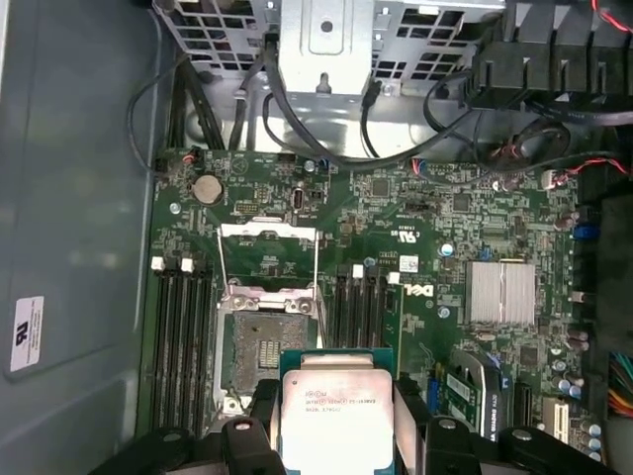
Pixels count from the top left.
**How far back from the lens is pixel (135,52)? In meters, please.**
Pixel (135,52) sits about 0.247 meters away.

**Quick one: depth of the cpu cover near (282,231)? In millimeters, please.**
Close to 263 millimeters.

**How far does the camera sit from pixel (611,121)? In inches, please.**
Approximately 7.8 inches.

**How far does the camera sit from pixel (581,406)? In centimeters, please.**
The depth is 26.9 centimeters.

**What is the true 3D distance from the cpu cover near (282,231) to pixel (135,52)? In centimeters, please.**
It's about 14.7 centimeters.

